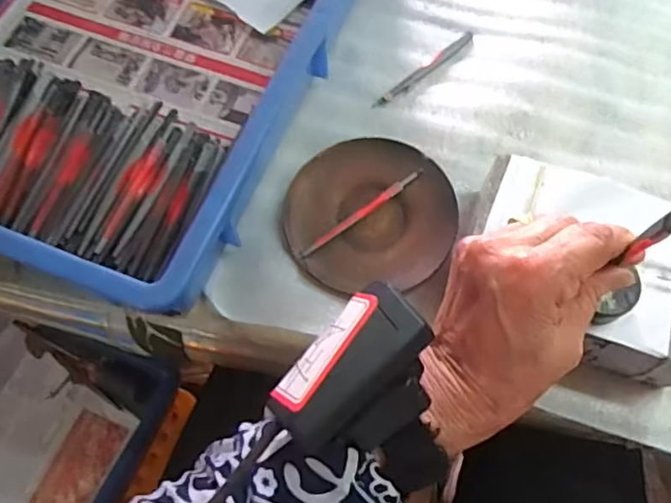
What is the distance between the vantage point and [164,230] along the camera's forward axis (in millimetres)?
386

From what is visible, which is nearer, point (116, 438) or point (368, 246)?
point (368, 246)

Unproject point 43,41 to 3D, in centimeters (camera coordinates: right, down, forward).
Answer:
(-22.4, -16.5, 47.1)

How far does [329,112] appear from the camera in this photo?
446 millimetres

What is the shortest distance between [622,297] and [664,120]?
0.660 feet

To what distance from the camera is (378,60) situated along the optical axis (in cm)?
46.2

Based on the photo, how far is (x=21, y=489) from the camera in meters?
0.622

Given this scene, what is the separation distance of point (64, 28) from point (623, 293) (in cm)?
44.6

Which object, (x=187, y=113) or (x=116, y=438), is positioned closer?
(x=187, y=113)

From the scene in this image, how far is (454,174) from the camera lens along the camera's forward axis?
0.415 meters

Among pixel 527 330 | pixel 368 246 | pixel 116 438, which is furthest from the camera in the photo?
pixel 116 438

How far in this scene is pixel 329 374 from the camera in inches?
9.15

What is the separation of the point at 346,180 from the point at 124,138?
0.489 feet

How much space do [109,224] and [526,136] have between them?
294 millimetres

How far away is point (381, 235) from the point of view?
0.405 meters

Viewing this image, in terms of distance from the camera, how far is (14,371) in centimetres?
66.2

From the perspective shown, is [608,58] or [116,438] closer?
[608,58]

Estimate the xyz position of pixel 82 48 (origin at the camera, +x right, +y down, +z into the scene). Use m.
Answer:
(-0.193, -0.158, 0.468)

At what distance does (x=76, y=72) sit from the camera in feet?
1.512

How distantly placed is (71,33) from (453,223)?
0.333m

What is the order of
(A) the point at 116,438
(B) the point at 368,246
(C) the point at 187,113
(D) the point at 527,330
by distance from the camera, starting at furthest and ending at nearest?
1. (A) the point at 116,438
2. (C) the point at 187,113
3. (B) the point at 368,246
4. (D) the point at 527,330

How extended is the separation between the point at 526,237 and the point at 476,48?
25.5 cm

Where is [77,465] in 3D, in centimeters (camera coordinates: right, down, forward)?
(-25.4, 21.1, 62.8)
